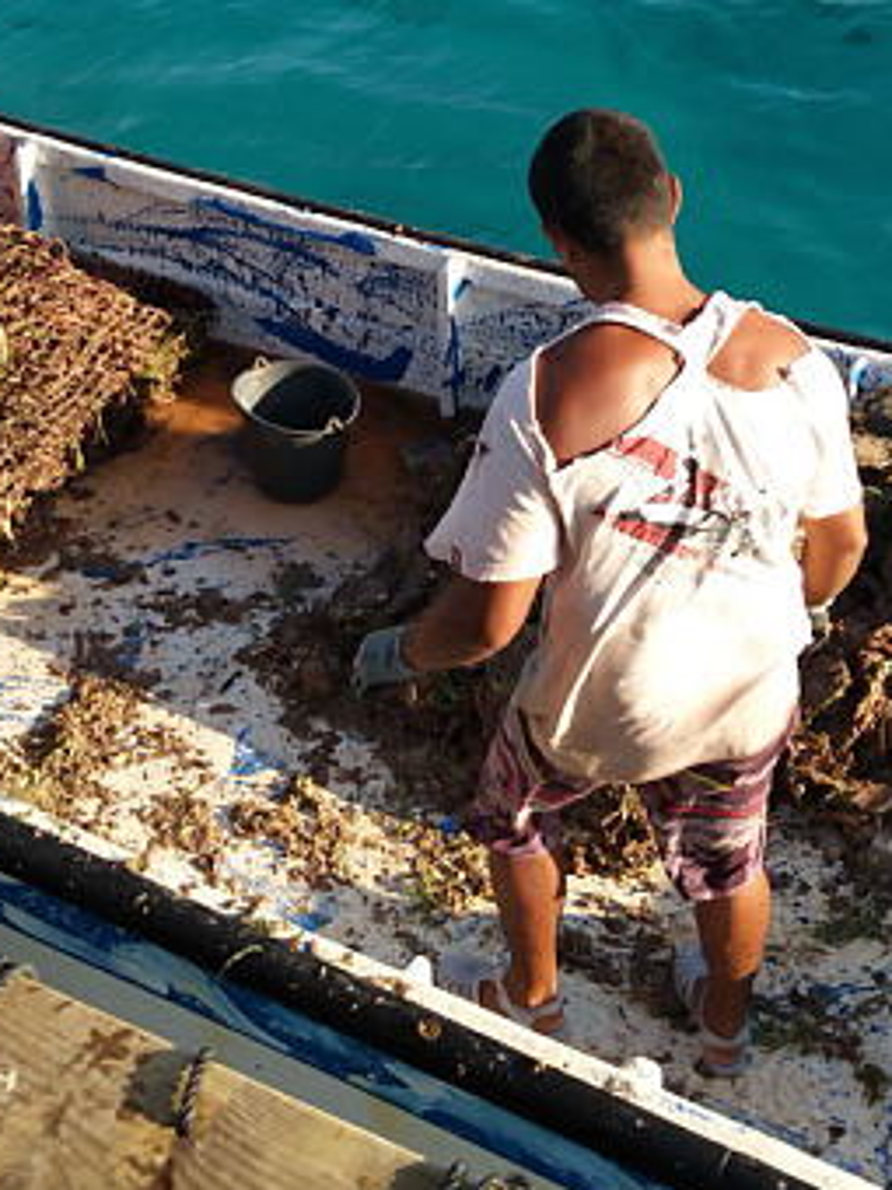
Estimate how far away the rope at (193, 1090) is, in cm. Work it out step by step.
Edge pixels: (200, 1051), (179, 1140)
Actual size: about 14.7 cm
Size in the image = sqrt((200 - 179)^2 + (1140 - 1051)^2) = 91 px
Focal length: about 1620 px
Depth = focal length * actual size / size in the image = 1620 * 14.7 / 91 = 261.7 cm
